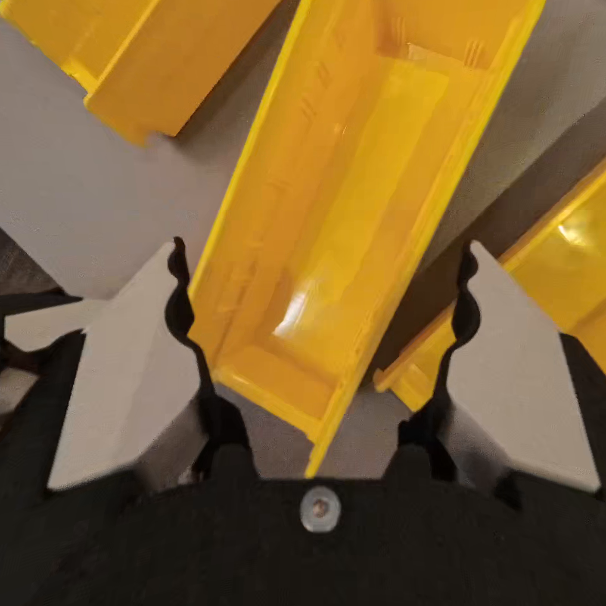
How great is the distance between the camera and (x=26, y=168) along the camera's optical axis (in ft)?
1.27

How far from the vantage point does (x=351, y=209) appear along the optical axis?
27.3 cm

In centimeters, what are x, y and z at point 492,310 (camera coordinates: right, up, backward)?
(5.0, -0.1, -8.9)

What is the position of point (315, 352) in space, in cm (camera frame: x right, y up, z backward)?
(1.2, -3.9, -29.9)

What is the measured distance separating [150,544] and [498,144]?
303 millimetres

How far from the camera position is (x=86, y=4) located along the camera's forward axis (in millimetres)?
267

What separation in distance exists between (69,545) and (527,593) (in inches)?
2.41

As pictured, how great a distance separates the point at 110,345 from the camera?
0.09 m

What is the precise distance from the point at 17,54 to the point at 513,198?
51.9 centimetres

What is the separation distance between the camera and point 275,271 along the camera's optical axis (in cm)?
28.0

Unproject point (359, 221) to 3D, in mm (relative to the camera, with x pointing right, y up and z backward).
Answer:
(47, 68, -273)

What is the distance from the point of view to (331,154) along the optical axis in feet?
0.88

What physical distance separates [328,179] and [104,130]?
247 millimetres

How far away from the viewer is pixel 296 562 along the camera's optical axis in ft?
0.16

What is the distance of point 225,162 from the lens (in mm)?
317

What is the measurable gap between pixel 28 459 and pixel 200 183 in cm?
30.3

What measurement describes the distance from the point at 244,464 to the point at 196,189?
12.39 inches

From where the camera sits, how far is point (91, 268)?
1.244 ft
